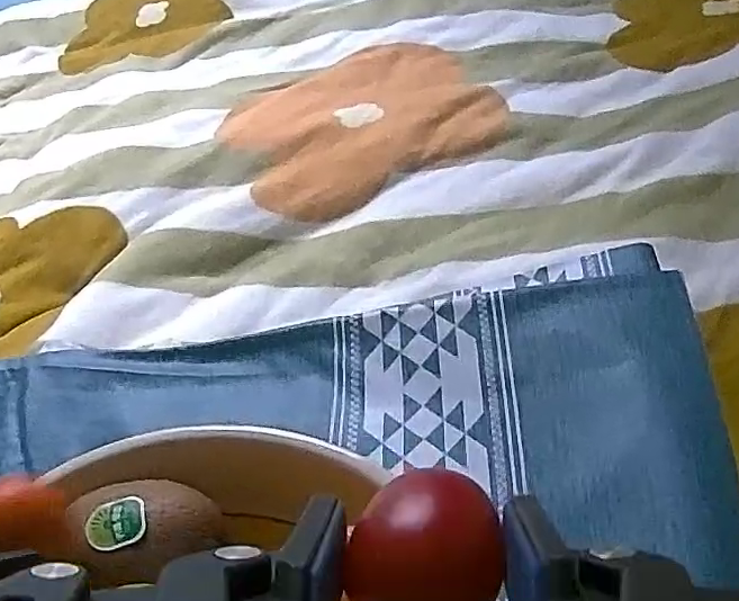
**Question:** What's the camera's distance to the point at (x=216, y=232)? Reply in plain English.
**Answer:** The point at (x=216, y=232) appears at a camera distance of 28.7 inches.

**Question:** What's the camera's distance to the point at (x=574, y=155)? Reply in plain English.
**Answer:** The point at (x=574, y=155) appears at a camera distance of 28.1 inches.

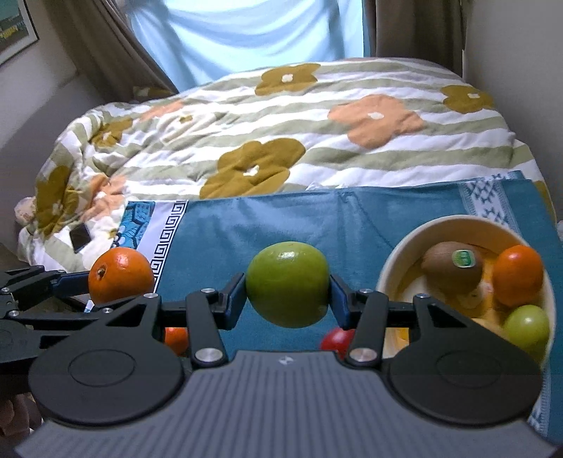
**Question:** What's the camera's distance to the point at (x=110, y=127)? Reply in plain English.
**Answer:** The point at (x=110, y=127) appears at a camera distance of 40.7 inches.

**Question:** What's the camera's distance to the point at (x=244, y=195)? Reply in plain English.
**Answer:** The point at (x=244, y=195) appears at a camera distance of 25.2 inches.

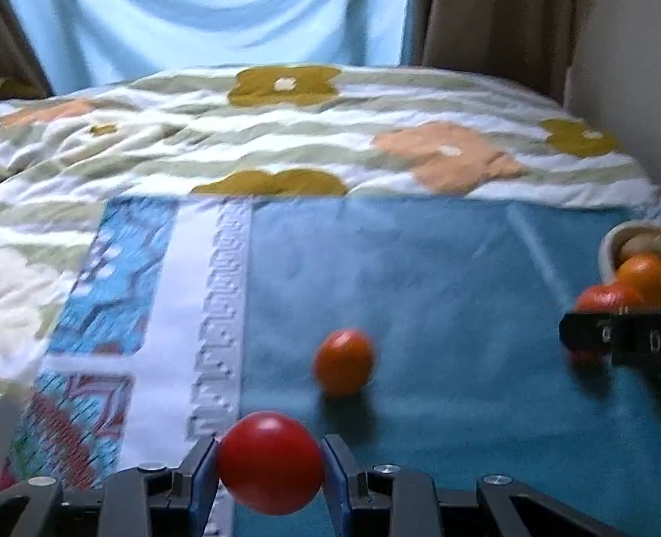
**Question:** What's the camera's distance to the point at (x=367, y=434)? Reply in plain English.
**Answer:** The point at (x=367, y=434) appears at a camera distance of 10.1 inches.

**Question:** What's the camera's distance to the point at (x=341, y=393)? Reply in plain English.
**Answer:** The point at (x=341, y=393) appears at a camera distance of 10.4 inches.

